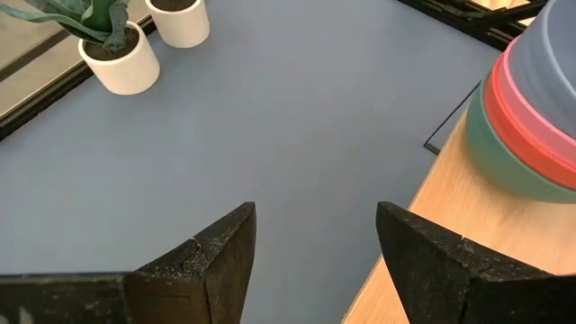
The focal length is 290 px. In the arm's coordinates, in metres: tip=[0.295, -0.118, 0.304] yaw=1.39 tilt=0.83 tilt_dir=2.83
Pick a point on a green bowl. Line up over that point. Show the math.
Green bowl: pixel (507, 171)
Spot straight below the gripper: (267, 286)
Error right in the image ≈ 0.179 m
Error up in the image ≈ 0.069 m
Image right, in the arm's axes = (cos(yaw), sin(yaw)) = (cos(1.39), sin(1.39)) = (0.180, 0.984)
Image up, in the arm's axes = (-sin(yaw), cos(yaw)) = (-0.984, 0.180)
Move = error right * image right + error up * image up = 0.179 * (0.180, 0.984) + 0.069 * (-0.984, 0.180) = (-0.036, 0.189) m
New position = tip + move = (0.295, -0.118) + (-0.036, 0.189) = (0.259, 0.071) m
Length of the move = sqrt((-0.036)^2 + 0.189^2) = 0.192 m
Lined up before the move (within 0.02 m)? 0.192 >= 0.02, so no
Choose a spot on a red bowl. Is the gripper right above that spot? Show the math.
Red bowl: pixel (535, 156)
Spot straight below the gripper: (267, 286)
Error right in the image ≈ 0.178 m
Error up in the image ≈ 0.068 m
Image right, in the arm's axes = (cos(yaw), sin(yaw)) = (cos(1.39), sin(1.39)) = (0.180, 0.984)
Image up, in the arm's axes = (-sin(yaw), cos(yaw)) = (-0.984, 0.180)
Move = error right * image right + error up * image up = 0.178 * (0.180, 0.984) + 0.068 * (-0.984, 0.180) = (-0.035, 0.187) m
New position = tip + move = (0.295, -0.118) + (-0.035, 0.187) = (0.260, 0.069) m
Length of the move = sqrt((-0.035)^2 + 0.187^2) = 0.190 m
Lined up (within 0.02 m)? 0.190 >= 0.02, so no
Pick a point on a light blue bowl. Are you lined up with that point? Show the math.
Light blue bowl: pixel (543, 54)
Spot straight below the gripper: (267, 286)
Error right in the image ≈ 0.168 m
Error up in the image ≈ 0.125 m
Image right, in the arm's axes = (cos(yaw), sin(yaw)) = (cos(1.39), sin(1.39)) = (0.180, 0.984)
Image up, in the arm's axes = (-sin(yaw), cos(yaw)) = (-0.984, 0.180)
Move = error right * image right + error up * image up = 0.168 * (0.180, 0.984) + 0.125 * (-0.984, 0.180) = (-0.093, 0.188) m
New position = tip + move = (0.295, -0.118) + (-0.093, 0.188) = (0.202, 0.070) m
Length of the move = sqrt((-0.093)^2 + 0.188^2) = 0.210 m
Lined up (within 0.02 m)? 0.210 >= 0.02, so no
